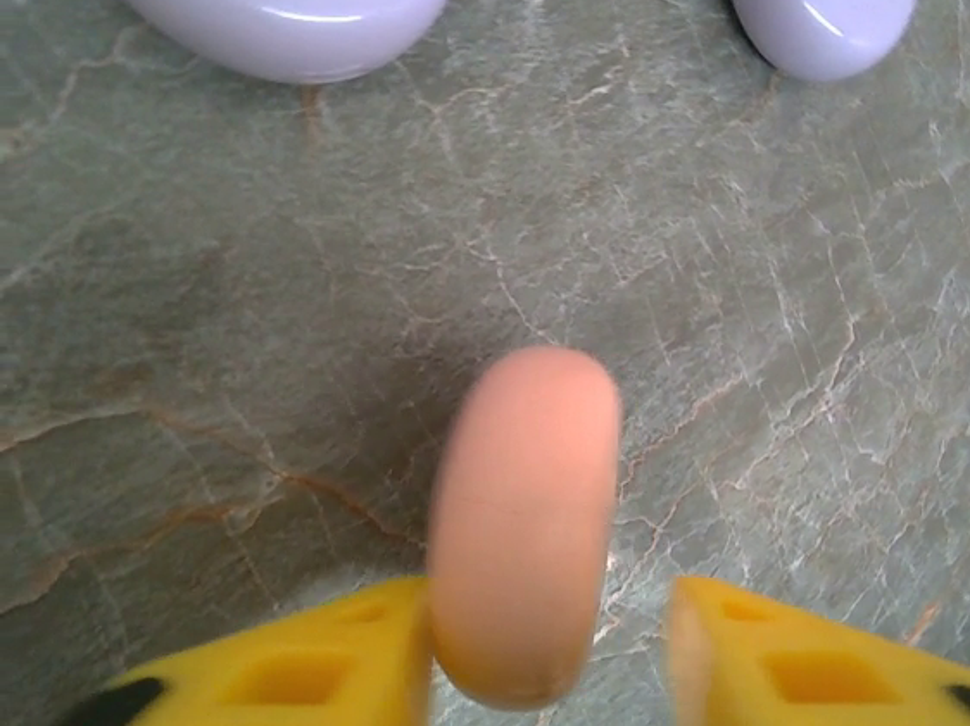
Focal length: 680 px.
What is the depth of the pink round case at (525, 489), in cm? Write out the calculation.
True size ~ 4.4 cm
Opposite edges: (490, 706), (550, 345)
Apparent size = sqrt((550 - 490)**2 + (706 - 345)**2) = 366 px
Depth = focal length * true size / apparent size = 680 * 4.4 / 366 = 8.2 cm
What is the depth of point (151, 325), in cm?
8.9
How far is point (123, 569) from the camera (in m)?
0.089
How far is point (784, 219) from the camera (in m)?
0.155
